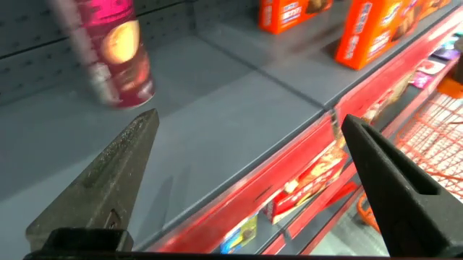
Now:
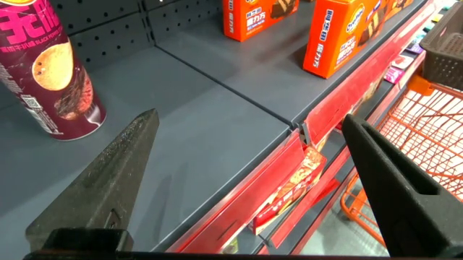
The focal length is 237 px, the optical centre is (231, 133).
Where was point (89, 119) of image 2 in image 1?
[144, 90]
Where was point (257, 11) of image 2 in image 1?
[294, 6]
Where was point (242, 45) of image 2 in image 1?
[277, 37]
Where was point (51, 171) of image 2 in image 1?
[112, 131]
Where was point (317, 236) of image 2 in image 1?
[330, 237]
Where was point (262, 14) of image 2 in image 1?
[299, 8]
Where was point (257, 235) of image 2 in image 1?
[275, 223]
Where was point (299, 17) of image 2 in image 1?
[332, 14]
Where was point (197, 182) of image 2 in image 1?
[238, 148]
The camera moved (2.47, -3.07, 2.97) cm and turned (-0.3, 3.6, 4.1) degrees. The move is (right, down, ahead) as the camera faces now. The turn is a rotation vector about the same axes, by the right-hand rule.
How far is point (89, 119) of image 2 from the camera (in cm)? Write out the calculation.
In image 1: (144, 90)
Lens distortion: small
Corrected for the turn = (144, 90) rotated by (0.3, -3.6, -4.1) degrees = (124, 95)
Parallax in x = 124 - 89 = 35 px
Pixels from centre = 124 - 231 = -107 px
Depth = (focal length * move right - pixels from centre * move ahead) / parallax = (237 * 2.47 - (-107) * 2.97) / 35 = (585.39 - (-317.79)) / 35 = 903.18 / 35 = 25.8 cm
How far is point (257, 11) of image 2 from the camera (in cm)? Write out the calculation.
In image 1: (294, 6)
Lens distortion: small
Corrected for the turn = (294, 6) rotated by (0.3, -3.6, -4.1) degrees = (269, 2)
Parallax in x = 269 - 257 = 12 px
Pixels from centre = 269 - 231 = 38 px
Depth = (focal length * move right - pixels from centre * move ahead) / parallax = (237 * 2.47 - 38 * 2.97) / 12 = (585.39 - 112.86) / 12 = 472.53 / 12 = 39.4 cm
